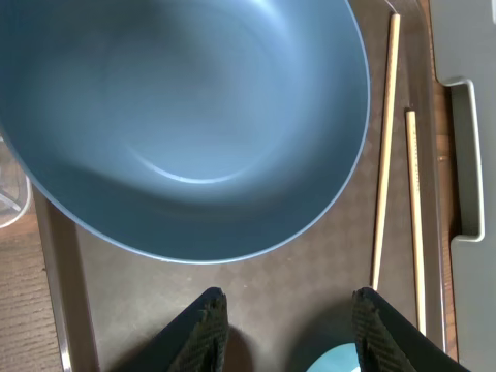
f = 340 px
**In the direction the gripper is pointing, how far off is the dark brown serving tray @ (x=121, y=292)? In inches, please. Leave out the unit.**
3.3

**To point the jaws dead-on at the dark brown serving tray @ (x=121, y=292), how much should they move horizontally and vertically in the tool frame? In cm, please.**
left: 10.1 / down: 7.6

